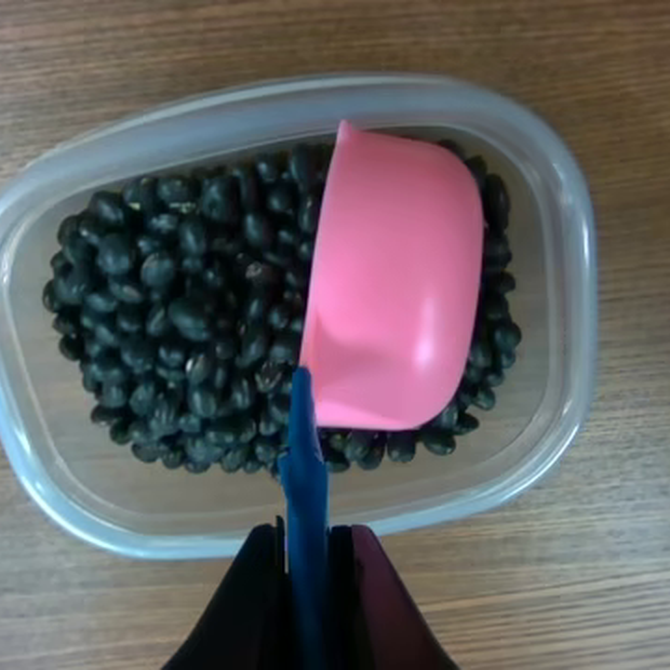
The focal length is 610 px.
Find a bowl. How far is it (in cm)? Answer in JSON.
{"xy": [146, 510], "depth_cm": 17.7}
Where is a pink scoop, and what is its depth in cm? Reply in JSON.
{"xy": [399, 248], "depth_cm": 13.4}
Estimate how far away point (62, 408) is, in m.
0.172
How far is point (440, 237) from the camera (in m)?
0.135
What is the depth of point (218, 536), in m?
0.173
